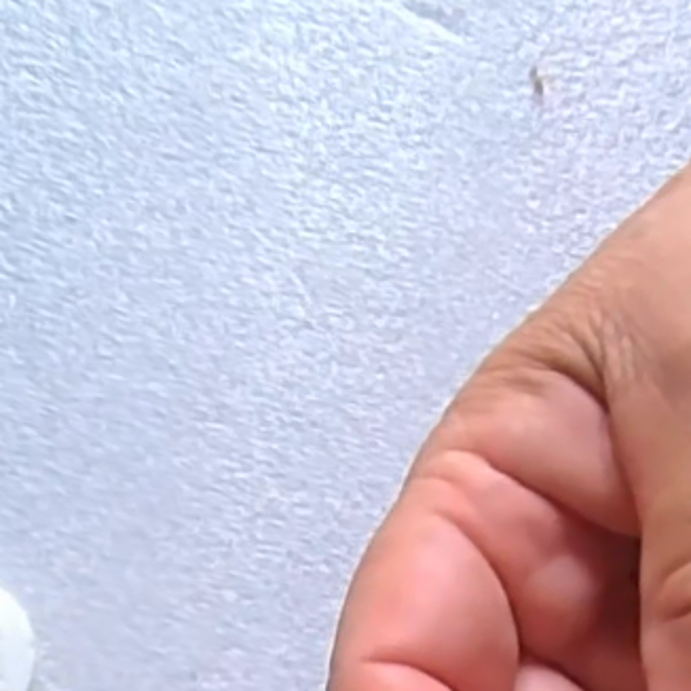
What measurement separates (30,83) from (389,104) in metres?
0.081

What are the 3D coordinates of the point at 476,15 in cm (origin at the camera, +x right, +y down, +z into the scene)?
(3.1, -7.6, 28.2)

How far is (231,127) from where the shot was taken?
27.6 cm

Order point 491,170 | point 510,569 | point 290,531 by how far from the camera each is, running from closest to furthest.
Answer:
1. point 510,569
2. point 290,531
3. point 491,170

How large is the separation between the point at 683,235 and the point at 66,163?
0.510ft

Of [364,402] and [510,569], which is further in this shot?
[364,402]

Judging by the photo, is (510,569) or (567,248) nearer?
(510,569)

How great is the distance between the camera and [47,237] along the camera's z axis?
26.8 centimetres

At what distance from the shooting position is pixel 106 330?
260mm

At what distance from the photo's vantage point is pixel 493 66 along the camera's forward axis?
278 millimetres

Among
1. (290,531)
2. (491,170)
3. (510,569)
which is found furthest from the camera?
(491,170)

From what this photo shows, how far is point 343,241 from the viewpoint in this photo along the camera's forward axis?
0.266 metres

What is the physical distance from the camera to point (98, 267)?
0.265 m

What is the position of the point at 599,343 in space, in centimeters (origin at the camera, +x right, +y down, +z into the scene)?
(3.5, 0.0, 16.1)

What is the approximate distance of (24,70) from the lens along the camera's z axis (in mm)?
282

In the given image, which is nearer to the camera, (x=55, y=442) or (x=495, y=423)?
(x=495, y=423)

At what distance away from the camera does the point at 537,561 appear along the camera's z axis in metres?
0.154

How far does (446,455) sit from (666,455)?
0.031 meters

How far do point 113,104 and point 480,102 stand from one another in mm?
83

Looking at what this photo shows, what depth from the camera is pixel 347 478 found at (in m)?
0.248

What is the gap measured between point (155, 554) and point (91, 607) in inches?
0.64

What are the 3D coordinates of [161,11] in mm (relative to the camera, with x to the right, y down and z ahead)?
(-42, -76, 285)

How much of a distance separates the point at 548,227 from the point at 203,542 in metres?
0.102
